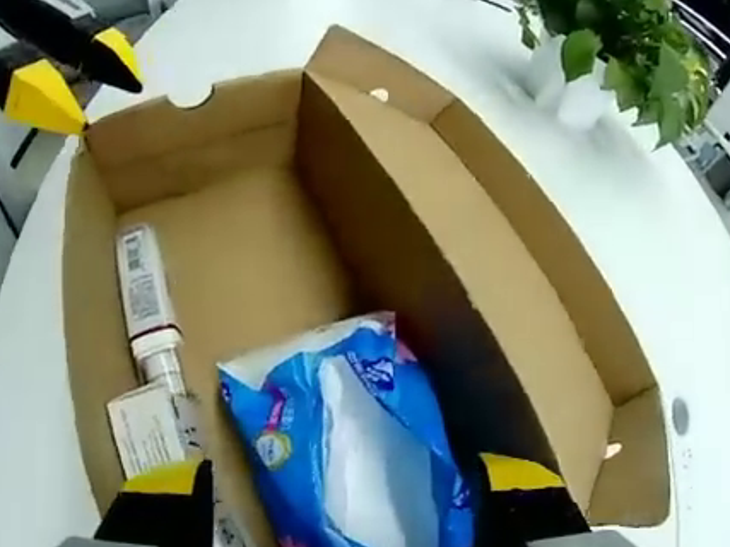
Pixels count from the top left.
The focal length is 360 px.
Out of the small white tube located at (147, 298) and the flat white carton located at (149, 431), closest to the camera is the flat white carton.
Between the shoe box located at (469, 253) and the blue tissue pack located at (339, 457), the one closer to the camera is the blue tissue pack.
Taking depth into account, the shoe box located at (469, 253) and the flat white carton located at (149, 431) are 157 millimetres apart.
